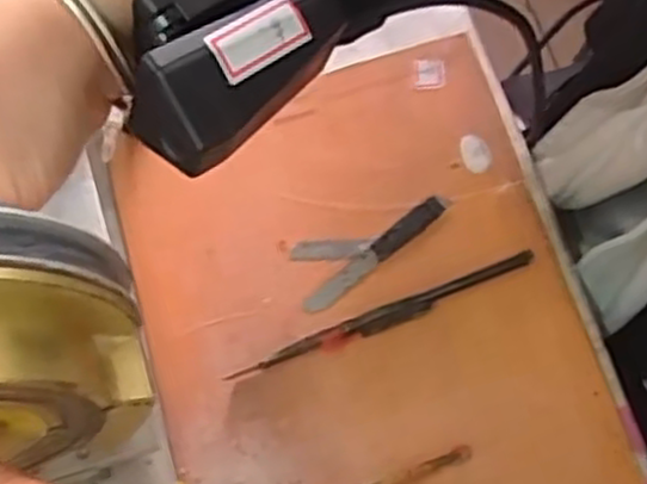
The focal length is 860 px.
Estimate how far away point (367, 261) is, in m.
0.389
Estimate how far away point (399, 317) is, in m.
0.374
